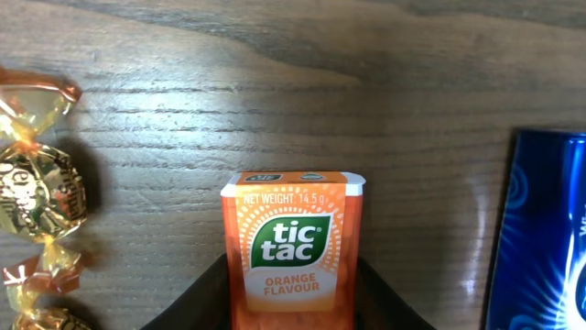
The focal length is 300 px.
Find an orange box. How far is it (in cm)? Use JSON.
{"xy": [291, 210], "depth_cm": 7.3}
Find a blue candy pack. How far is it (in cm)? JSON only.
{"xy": [537, 292], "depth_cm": 8.5}
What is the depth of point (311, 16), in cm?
8.7
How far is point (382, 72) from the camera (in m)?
0.09
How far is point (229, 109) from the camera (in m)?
0.09
